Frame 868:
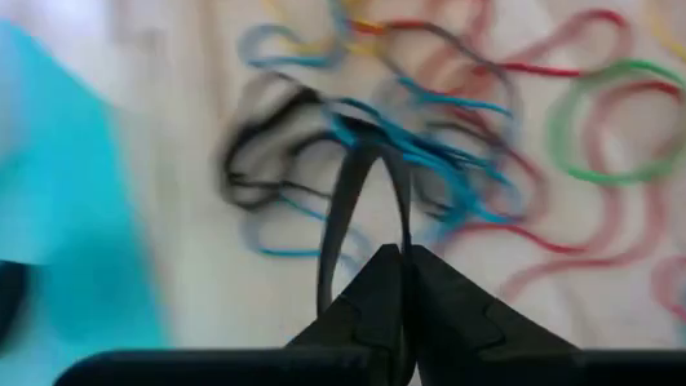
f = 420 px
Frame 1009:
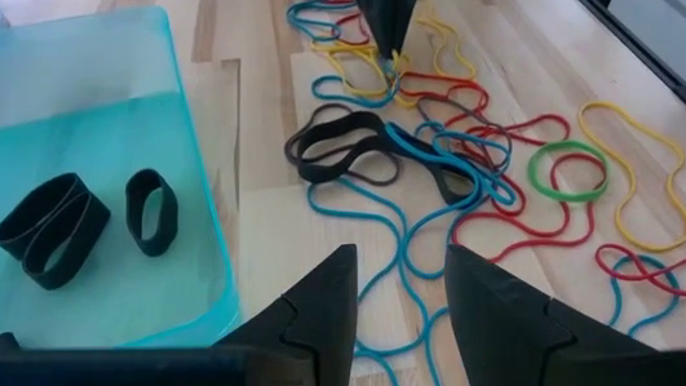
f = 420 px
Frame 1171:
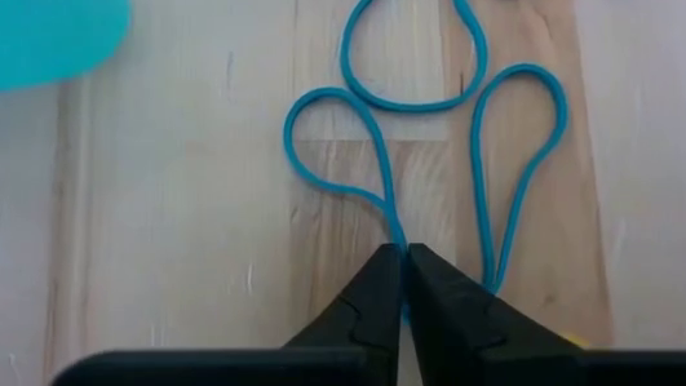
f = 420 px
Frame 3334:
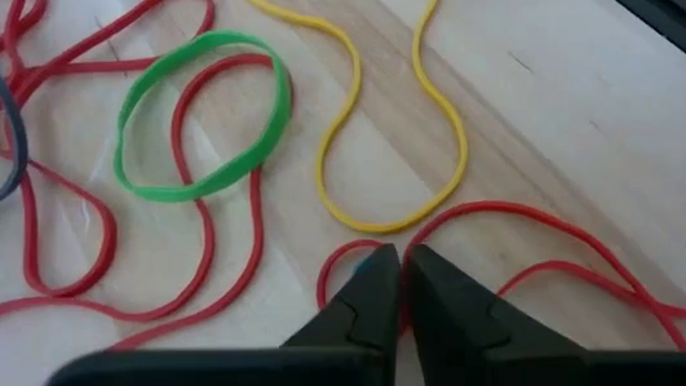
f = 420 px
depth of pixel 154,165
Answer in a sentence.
The camera is 5.1 inches from pixel 154,165.
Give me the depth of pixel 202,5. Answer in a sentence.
It's 6.0 inches away.
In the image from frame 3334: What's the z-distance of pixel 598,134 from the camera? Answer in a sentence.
It's roughly 4.7 inches from the lens.
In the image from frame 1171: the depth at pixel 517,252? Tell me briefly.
Somewhere near 4.1 inches.
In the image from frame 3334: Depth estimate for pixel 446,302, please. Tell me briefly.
Looks like 2.8 inches.
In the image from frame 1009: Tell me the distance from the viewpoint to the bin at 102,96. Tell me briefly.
Estimated at 13.2 inches.
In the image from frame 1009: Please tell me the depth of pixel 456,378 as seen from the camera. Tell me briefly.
Around 8.0 inches.
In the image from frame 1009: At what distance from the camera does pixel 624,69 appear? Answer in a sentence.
That's 14.2 inches.
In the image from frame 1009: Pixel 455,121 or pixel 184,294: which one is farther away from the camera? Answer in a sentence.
Pixel 455,121 is the farther one.
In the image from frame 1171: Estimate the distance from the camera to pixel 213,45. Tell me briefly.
Estimated at 4.2 inches.
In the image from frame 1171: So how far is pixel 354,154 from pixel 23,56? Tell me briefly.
Looks like 3.1 inches.
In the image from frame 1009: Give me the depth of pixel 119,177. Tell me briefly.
11.4 inches from the camera.
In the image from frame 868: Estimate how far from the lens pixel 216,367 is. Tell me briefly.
1.4 inches or so.
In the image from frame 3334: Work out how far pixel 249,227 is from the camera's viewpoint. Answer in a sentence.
Its depth is about 4.7 inches.
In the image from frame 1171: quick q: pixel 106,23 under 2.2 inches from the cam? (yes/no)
No
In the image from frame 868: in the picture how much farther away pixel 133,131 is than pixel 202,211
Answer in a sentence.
It's 1.4 inches deeper.
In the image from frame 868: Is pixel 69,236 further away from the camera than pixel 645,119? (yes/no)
Yes
